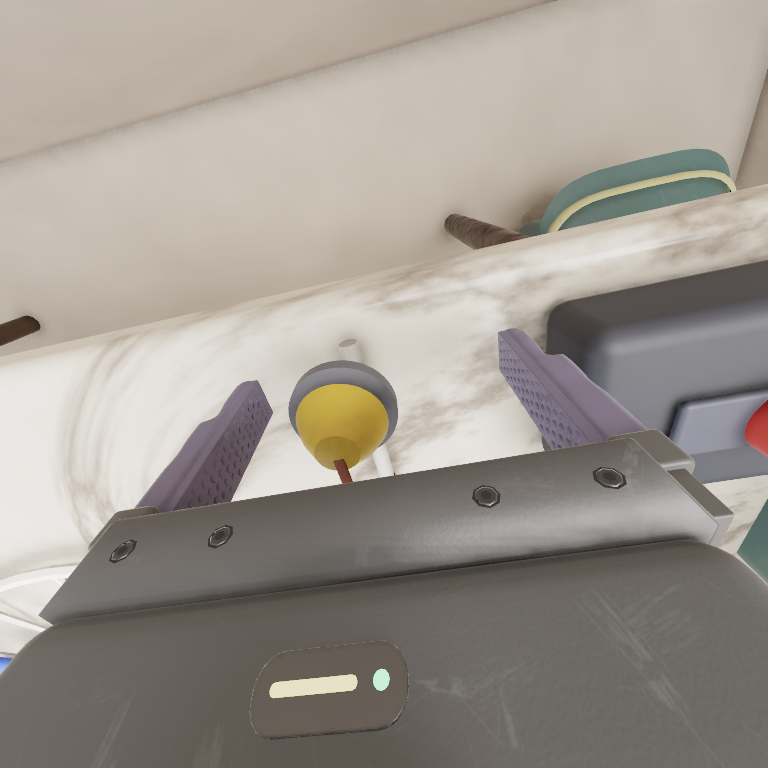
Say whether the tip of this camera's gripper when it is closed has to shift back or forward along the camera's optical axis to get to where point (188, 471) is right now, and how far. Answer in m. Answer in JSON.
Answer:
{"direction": "back", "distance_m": 0.049}

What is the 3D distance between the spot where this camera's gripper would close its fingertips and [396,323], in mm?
33

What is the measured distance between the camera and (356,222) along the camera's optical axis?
2.714 feet

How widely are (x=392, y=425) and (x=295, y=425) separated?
40 mm

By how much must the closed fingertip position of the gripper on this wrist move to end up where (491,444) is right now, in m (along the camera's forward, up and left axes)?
(0.060, -0.044, -0.073)

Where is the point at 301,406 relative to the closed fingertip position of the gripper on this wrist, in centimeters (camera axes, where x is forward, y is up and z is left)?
(-3.2, -1.3, 2.8)

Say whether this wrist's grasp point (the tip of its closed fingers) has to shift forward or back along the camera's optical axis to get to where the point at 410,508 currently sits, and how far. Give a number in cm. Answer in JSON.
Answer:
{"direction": "back", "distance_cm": 9.4}

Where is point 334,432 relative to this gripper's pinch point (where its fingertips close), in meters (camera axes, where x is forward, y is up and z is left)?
(-0.044, -0.021, 0.014)

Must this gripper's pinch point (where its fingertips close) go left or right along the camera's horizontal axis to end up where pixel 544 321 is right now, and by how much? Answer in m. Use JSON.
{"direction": "right", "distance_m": 0.087}

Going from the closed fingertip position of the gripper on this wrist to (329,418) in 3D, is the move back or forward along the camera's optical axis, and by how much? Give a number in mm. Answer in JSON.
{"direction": "back", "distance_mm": 42}

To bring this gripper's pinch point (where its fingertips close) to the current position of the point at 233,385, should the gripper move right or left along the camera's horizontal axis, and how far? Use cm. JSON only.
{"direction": "left", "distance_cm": 8.4}

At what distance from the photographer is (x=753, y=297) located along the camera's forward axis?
0.12 meters

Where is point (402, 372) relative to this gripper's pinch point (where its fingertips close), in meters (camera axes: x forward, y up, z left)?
(0.032, 0.002, -0.013)

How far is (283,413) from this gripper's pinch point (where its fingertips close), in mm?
77

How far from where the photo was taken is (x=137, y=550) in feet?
0.21

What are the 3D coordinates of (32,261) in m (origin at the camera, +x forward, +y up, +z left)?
(0.866, 0.326, 0.936)

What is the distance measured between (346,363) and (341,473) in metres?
0.04

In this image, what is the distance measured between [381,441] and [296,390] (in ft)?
0.12

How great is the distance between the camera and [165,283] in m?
0.90

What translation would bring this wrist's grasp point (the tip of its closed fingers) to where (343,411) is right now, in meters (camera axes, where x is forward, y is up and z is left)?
(-0.041, -0.014, 0.011)
